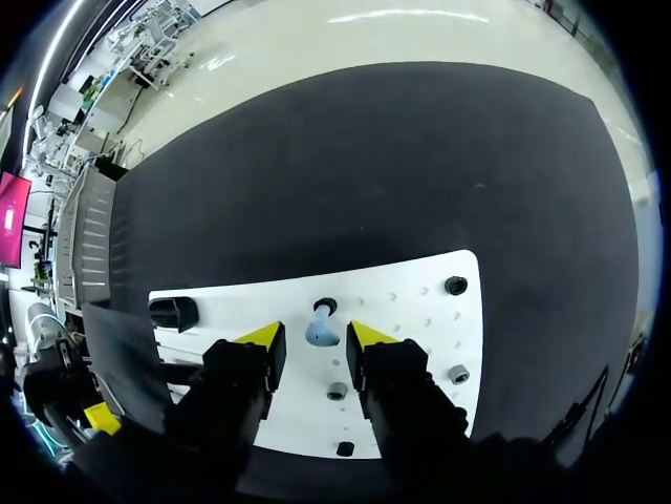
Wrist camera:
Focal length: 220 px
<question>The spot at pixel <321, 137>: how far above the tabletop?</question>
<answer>Its height is 0.0 centimetres.</answer>
